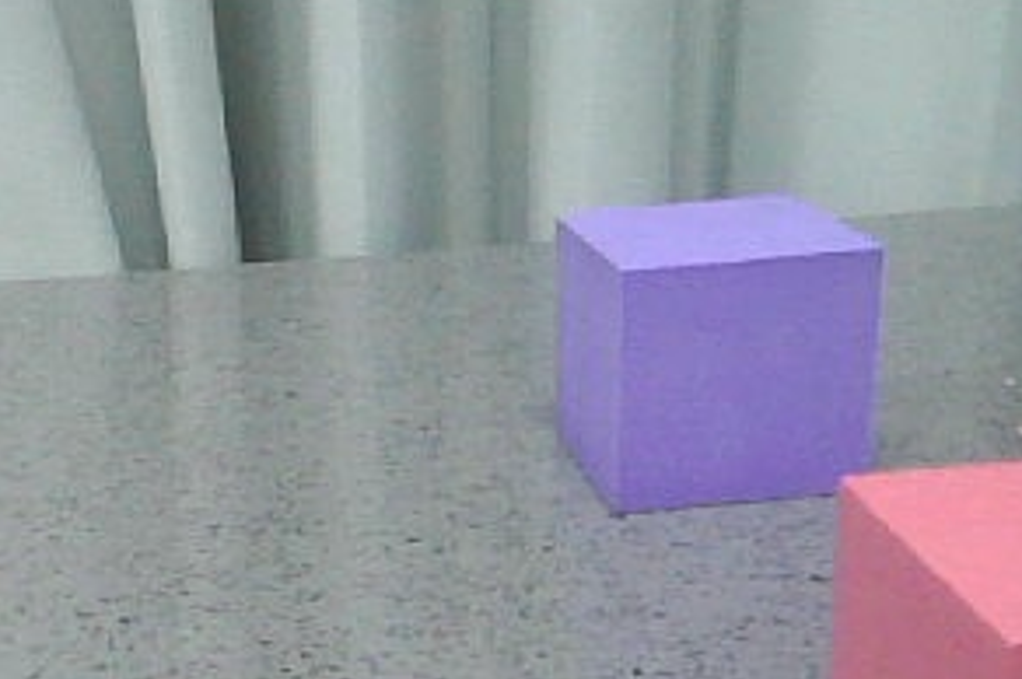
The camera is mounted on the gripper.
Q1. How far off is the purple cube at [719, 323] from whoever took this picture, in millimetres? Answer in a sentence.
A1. The z-distance from the camera to the purple cube at [719, 323] is 389 millimetres.

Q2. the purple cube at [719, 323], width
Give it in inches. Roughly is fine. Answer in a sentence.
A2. To fit around the purple cube at [719, 323], the fingers should spread 3 inches.

